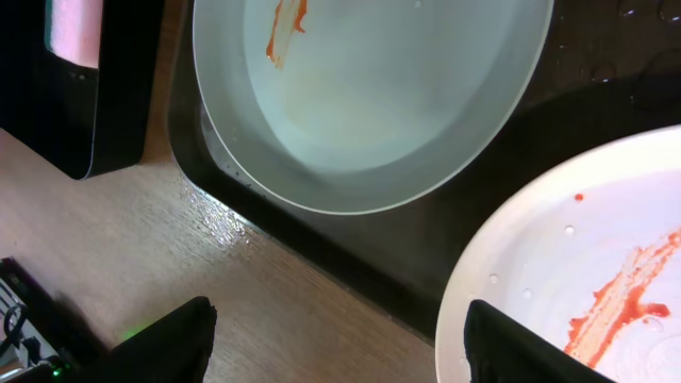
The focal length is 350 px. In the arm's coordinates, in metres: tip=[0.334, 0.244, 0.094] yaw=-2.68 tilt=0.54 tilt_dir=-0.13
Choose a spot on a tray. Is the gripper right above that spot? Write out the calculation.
Tray: pixel (601, 96)
Where the gripper would land: (424, 231)
Offset right in the picture ~ 0.072 m
Offset up in the picture ~ 0.067 m
Picture right, in the arm's axes = (cos(yaw), sin(yaw)) = (cos(-2.68), sin(-2.68)) = (-0.895, -0.445)
Picture up, in the arm's axes = (-sin(yaw), cos(yaw)) = (0.445, -0.895)
Move = offset right * picture right + offset up * picture up = 0.072 * (-0.895, -0.445) + 0.067 * (0.445, -0.895) = (-0.035, -0.092) m
Goal = tip + move = (0.334, 0.244) + (-0.035, -0.092) = (0.299, 0.152) m
Length of the move = sqrt((-0.035)**2 + (-0.092)**2) = 0.098 m
Lined up (within 0.02 m)? 0.098 >= 0.02, so no
